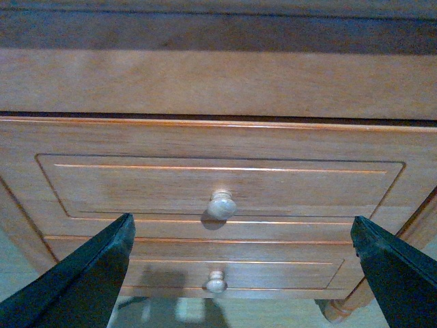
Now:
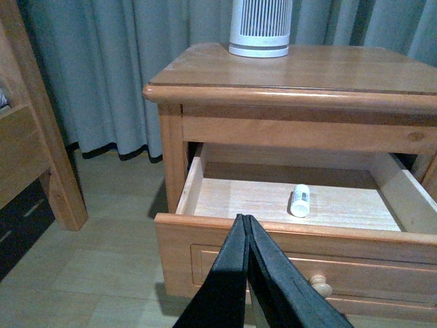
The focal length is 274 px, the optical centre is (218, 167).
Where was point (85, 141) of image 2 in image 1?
out of view
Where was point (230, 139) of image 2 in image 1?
[57, 103]
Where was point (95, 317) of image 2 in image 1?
out of view
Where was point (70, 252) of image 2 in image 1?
out of view
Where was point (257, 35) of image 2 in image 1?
out of view
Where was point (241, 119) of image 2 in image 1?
[62, 52]
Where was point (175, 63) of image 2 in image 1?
out of view
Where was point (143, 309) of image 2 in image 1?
out of view
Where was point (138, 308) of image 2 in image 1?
out of view
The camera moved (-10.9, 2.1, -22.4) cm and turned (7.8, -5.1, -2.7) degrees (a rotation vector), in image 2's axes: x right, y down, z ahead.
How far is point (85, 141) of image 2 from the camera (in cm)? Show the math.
Same point in image 1: out of view, so can't triangulate
Depth ≈ 107.7 cm
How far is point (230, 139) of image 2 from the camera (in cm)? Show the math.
Same point in image 1: (57, 103)
Lens distortion: small
Without the rotation = (57, 103) rotated by (-7.8, 5.1, 2.7) degrees = (94, 137)
Disparity in x = 94 - 230 = -136 px
Pixels from centre = 94 - 218 = -124 px
Depth = (focal length · move right - pixels from centre · move ahead) / disparity = (274 · (-10.9) - (-124) · (-22.4)) / (-136) = (-2986.6 - 2777.6) / (-136) = -5764.2 / (-136) = 42.4 cm
